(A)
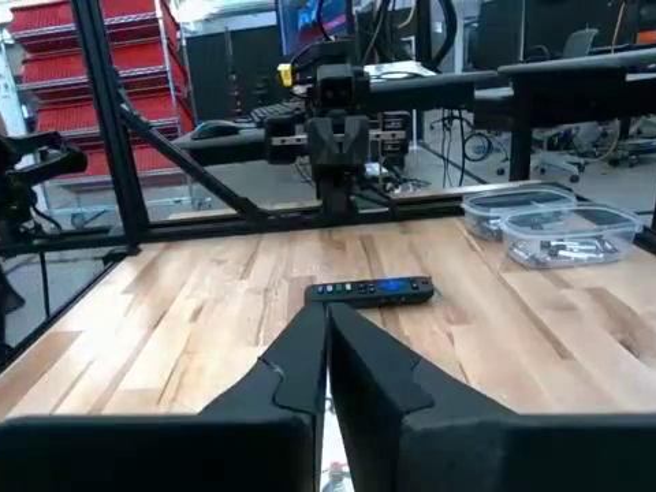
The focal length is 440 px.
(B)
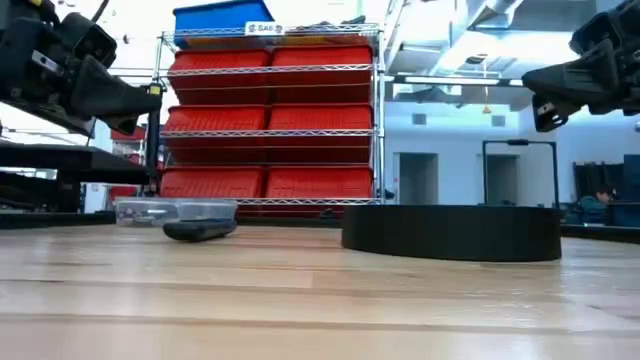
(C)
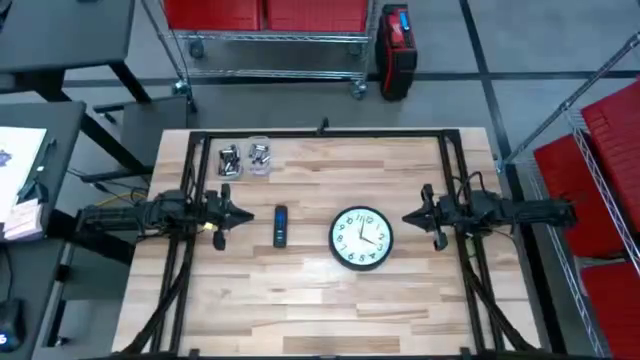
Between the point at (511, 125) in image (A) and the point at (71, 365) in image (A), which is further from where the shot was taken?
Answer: point at (511, 125) in image (A)
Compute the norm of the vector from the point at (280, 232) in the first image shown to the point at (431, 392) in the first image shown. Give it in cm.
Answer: 71.2
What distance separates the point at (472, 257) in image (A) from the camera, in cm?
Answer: 59.7
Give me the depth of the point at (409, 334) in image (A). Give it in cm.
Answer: 43.9
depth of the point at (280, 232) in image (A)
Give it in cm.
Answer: 76.9
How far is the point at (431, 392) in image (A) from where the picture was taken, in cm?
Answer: 6.5
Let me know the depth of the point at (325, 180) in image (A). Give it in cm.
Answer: 74.7
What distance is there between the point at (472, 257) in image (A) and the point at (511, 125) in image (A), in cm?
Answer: 95.6
